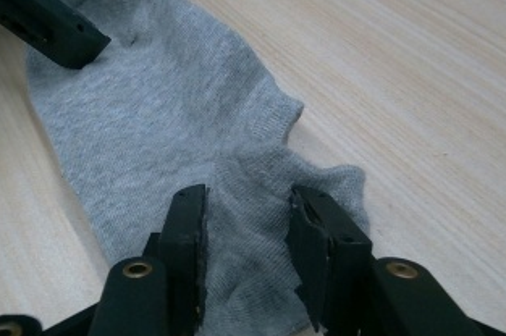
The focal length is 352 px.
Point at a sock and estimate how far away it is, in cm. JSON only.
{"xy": [152, 102], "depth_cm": 12.5}
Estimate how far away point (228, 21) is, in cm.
16.5
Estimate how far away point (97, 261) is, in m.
0.120
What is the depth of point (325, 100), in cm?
14.2
